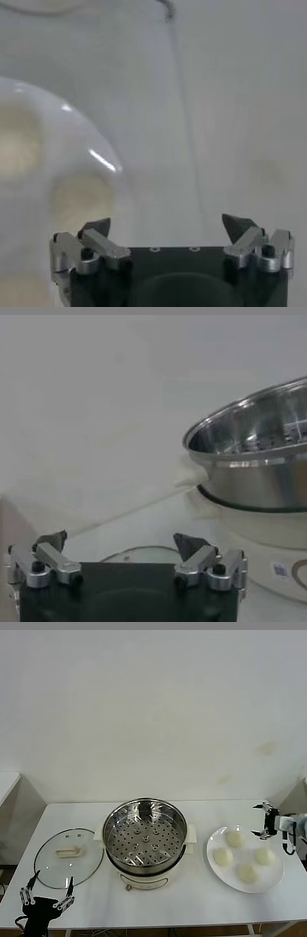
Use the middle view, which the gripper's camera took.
### Is the steamer at (289, 448) nearer to the point the photo was taken from than the spot at (199, 343)? Yes or no?
Yes

### please estimate depth for the spot at (34, 429)
Reply in plain English.
The scene depth at the spot at (34, 429) is 67.6 centimeters.

### Depth estimate for the spot at (41, 493), please. Reply in plain English.
The estimated depth of the spot at (41, 493) from the camera is 72.5 centimeters.

### Depth to the spot at (230, 412), please. Reply in plain English.
The range from the camera to the spot at (230, 412) is 52.8 centimeters.

### the depth at the spot at (53, 493)? Reply in plain English.
Seen from the camera, the spot at (53, 493) lies at a depth of 73.0 centimeters.

### How far is the spot at (230, 412) away from the steamer at (289, 448)? Reply in plain English.
From the spot at (230, 412) to the steamer at (289, 448) it is 24.9 centimeters.

### How far off is the spot at (173, 406) from whoever took this picture? Reply in plain English.
Looking through the camera, the spot at (173, 406) is about 71.2 centimeters away.

### How far is the spot at (199, 343) from the spot at (173, 406)? Reply in plain English.
The segment joining the spot at (199, 343) and the spot at (173, 406) has a length of 15.8 centimeters.

